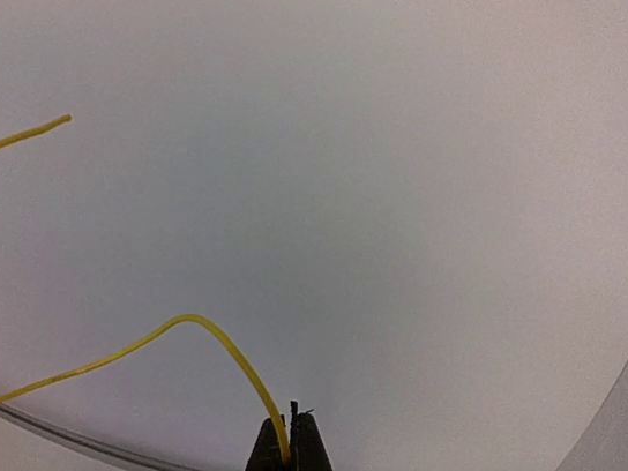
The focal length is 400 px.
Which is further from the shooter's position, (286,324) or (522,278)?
(286,324)

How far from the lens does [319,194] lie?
366 mm

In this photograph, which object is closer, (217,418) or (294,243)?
(294,243)

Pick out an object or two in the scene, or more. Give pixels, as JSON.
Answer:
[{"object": "single yellow cable", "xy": [161, 328]}]

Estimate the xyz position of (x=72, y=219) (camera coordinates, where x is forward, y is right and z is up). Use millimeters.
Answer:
(406, -283, 18)

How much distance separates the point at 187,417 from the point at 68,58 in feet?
1.60

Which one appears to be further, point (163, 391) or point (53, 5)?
point (163, 391)

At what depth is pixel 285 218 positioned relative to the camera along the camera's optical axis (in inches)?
14.91

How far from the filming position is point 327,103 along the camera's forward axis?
1.094 feet

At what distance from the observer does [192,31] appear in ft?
1.04

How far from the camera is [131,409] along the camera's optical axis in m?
0.52

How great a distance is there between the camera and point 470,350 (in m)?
0.41

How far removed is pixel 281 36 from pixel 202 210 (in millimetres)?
184

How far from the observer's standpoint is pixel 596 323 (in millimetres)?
387

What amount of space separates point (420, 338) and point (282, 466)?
371mm

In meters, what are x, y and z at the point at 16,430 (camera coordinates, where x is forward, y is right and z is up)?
(0.530, -0.546, -0.367)

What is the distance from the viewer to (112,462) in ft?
1.75

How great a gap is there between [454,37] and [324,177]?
172 mm
